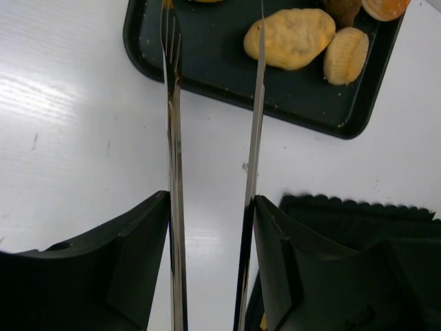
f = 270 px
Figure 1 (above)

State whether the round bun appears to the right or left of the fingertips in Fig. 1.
Right.

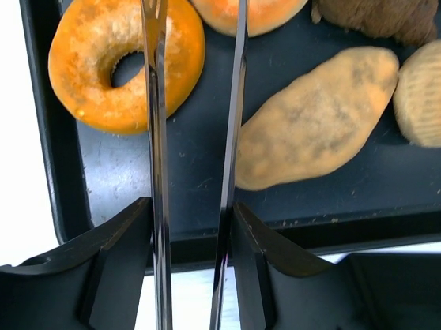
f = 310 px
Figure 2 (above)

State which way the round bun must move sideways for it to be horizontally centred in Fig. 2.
Right.

